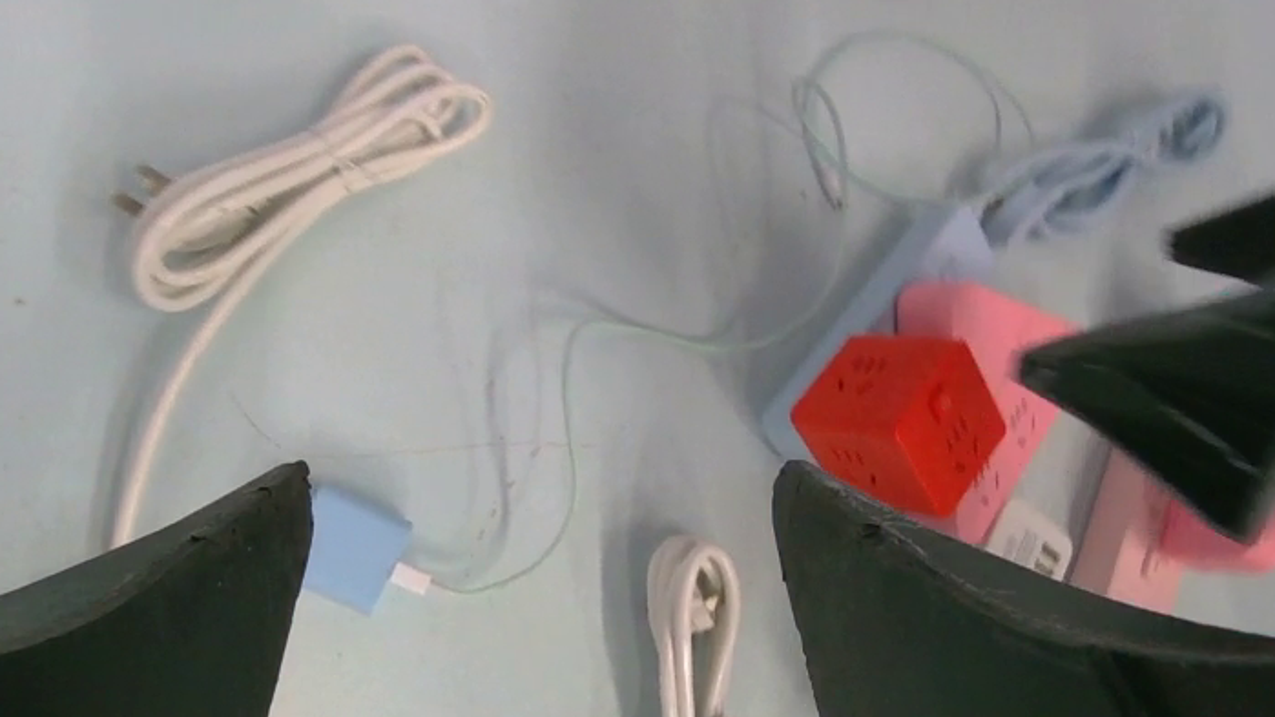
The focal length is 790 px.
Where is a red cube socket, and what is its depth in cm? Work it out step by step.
Position in the image: (894, 418)
Endpoints: (831, 364), (981, 464)
Size in pixels = √((981 - 831)² + (464 - 364)²) = 180 px
Real size ≈ 7.7 cm
Depth = focal length × real size / size in pixels = 790 × 7.7 / 180 = 33.8 cm
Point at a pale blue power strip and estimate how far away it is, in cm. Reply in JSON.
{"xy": [943, 250], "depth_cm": 41.7}
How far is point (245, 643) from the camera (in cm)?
11.8
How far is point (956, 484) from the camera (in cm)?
33.8
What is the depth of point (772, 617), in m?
0.393
